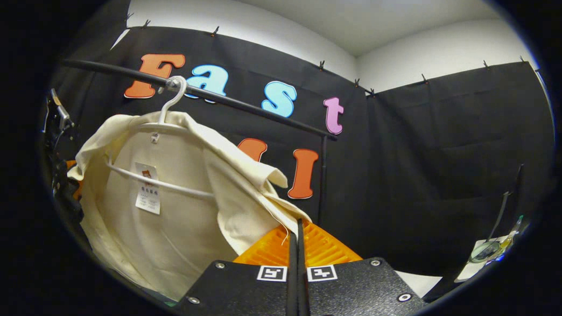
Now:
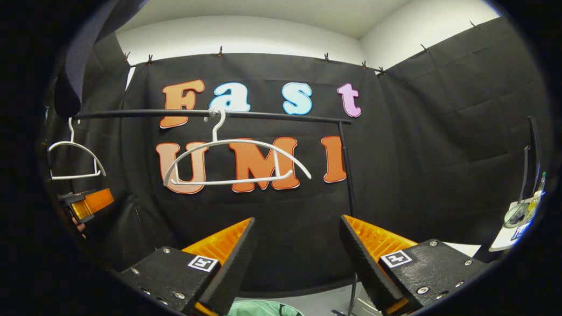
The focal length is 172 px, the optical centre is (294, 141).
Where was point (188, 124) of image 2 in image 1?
[153, 99]
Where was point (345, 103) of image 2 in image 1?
[328, 117]
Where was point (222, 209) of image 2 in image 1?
hidden
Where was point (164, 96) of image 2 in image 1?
[140, 63]
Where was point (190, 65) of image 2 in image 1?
[179, 39]
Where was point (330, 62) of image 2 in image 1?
[323, 71]
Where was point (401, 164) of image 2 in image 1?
[369, 191]
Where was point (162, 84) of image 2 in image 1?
[145, 51]
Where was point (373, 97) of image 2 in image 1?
[357, 118]
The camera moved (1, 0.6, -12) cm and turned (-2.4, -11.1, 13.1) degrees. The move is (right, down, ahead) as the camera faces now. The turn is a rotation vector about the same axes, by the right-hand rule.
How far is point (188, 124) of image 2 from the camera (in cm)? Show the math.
Same point in image 1: (153, 99)
Lens distortion: too large to triangulate
Depth ≈ 86.6 cm
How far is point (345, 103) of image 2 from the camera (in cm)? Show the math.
Same point in image 1: (328, 117)
Lens distortion: too large to triangulate
Depth ≈ 119.6 cm
